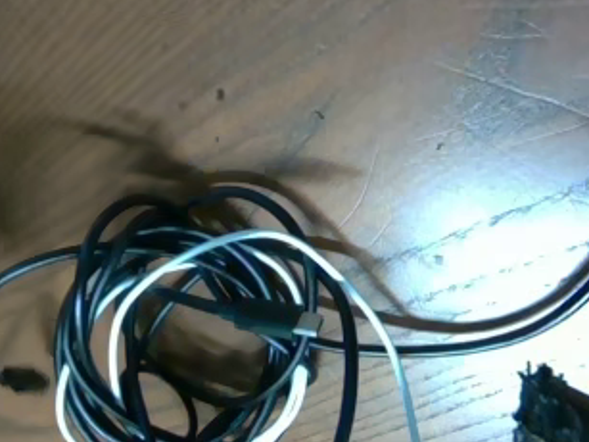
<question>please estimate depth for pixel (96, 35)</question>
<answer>Pixel (96, 35) sits about 23.4 cm away.</answer>
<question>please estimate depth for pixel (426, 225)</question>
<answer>Pixel (426, 225) sits about 22.6 cm away.</answer>
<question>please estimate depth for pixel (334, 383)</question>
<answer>Pixel (334, 383) sits about 26.3 cm away.</answer>
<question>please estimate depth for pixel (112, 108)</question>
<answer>Pixel (112, 108) sits about 24.4 cm away.</answer>
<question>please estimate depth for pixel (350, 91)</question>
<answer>Pixel (350, 91) sits about 21.6 cm away.</answer>
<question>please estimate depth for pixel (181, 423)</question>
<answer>Pixel (181, 423) sits about 29.9 cm away.</answer>
